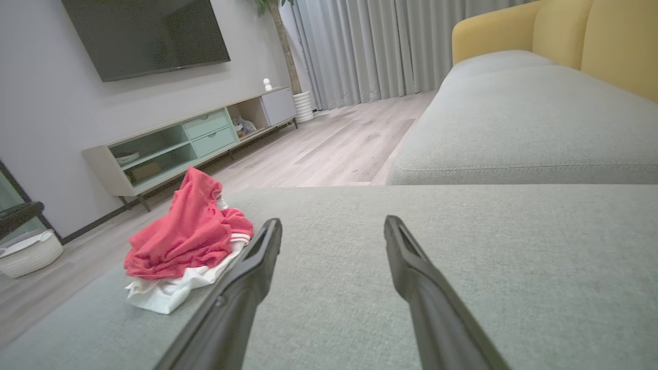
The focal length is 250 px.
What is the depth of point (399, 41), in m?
3.133
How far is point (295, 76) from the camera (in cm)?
324.3
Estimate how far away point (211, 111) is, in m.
2.080
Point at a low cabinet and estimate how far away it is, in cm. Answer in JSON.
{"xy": [170, 149], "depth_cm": 189.9}
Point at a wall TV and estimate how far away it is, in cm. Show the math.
Location: (149, 35)
Opposite edges: (81, 40), (223, 40)
Size in pixels = 223 − 81 = 142 px
Actual size ≈ 118.7 cm
Distance = focal length × actual size ÷ size in pixels = 250 × 118.7 ÷ 142 = 209.0 cm
